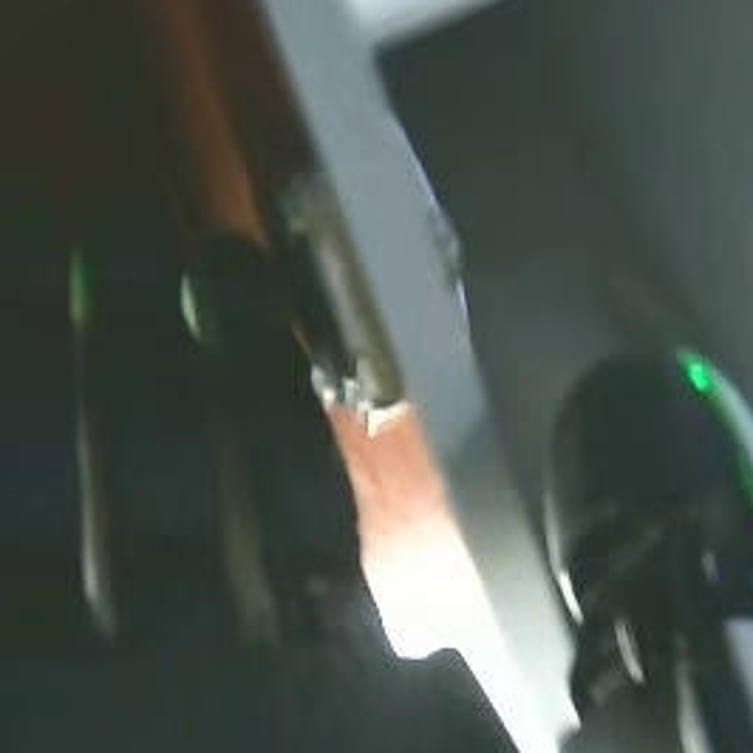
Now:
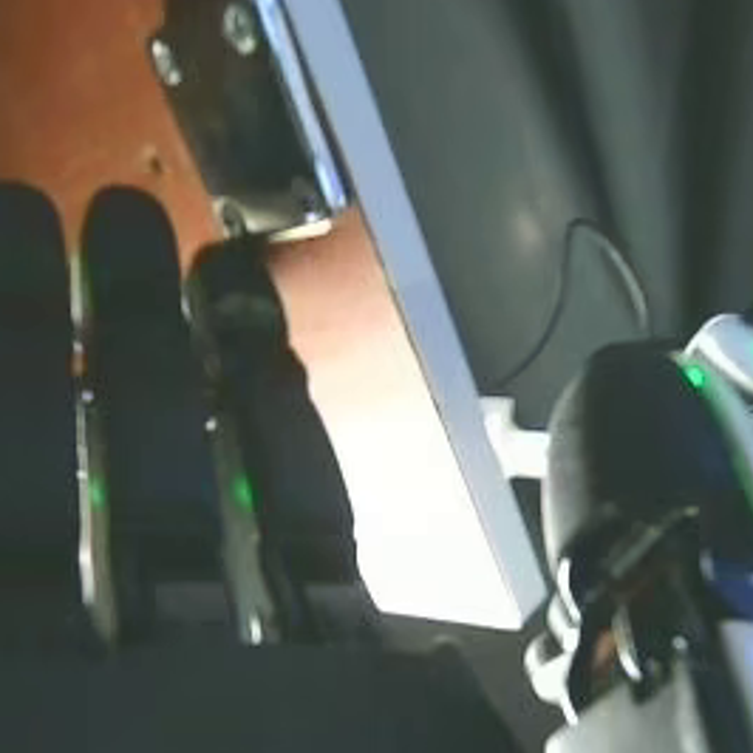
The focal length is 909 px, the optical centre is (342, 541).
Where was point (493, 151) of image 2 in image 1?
out of view
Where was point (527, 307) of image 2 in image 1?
out of view
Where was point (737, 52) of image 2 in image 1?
out of view
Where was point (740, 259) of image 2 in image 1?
out of view
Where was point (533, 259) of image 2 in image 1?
out of view
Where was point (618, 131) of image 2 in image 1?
out of view
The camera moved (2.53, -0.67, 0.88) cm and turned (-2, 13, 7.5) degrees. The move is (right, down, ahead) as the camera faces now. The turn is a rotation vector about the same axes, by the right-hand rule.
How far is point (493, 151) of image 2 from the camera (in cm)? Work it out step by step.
Same point in image 1: out of view, so can't triangulate
Depth by eye ≈ 78.4 cm
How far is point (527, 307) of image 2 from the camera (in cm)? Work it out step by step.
Same point in image 1: out of view, so can't triangulate
Depth by eye ≈ 85.0 cm
